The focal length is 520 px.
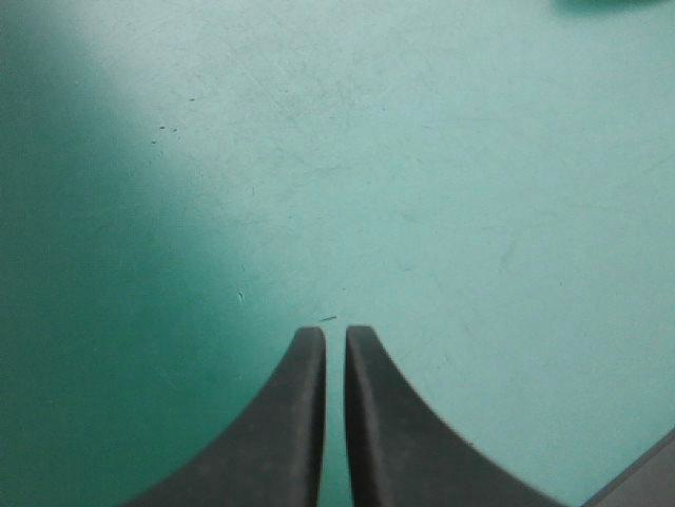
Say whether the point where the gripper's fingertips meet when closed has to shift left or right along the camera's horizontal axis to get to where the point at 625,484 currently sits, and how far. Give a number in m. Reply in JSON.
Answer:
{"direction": "right", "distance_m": 0.112}

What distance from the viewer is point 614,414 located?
0.219 m

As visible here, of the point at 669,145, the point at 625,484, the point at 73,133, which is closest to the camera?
the point at 625,484

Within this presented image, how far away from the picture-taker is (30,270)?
31.8cm

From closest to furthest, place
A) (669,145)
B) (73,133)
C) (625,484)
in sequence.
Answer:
(625,484) → (669,145) → (73,133)

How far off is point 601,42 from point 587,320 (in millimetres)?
186

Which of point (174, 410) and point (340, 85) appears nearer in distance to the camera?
point (174, 410)

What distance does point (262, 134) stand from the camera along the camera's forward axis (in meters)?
0.342

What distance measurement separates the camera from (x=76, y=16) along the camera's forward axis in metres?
0.451

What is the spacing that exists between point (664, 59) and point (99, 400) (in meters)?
0.367

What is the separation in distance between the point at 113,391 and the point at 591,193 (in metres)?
0.266

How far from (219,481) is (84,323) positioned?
10.31 inches

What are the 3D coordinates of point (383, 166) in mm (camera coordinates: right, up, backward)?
(30, 36, -309)

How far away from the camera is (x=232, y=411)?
0.251m

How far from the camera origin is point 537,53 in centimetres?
33.3

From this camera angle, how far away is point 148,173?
0.342 metres

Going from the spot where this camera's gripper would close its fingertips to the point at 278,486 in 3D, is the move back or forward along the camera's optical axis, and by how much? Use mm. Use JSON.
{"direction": "back", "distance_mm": 59}

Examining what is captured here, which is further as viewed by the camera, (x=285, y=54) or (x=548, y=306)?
(x=285, y=54)

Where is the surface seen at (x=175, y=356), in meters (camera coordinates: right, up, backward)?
(-0.082, -0.067, -0.271)

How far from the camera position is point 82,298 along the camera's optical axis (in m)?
0.301

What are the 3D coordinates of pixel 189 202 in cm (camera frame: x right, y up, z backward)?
(-8.9, 1.6, -32.3)

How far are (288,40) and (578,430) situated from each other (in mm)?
308

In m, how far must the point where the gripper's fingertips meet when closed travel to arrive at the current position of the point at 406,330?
0.140

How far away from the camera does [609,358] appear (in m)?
0.231

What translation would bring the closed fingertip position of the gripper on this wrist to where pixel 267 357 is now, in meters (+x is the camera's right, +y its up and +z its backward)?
(-0.035, -0.033, -0.141)

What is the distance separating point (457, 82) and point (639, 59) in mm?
106
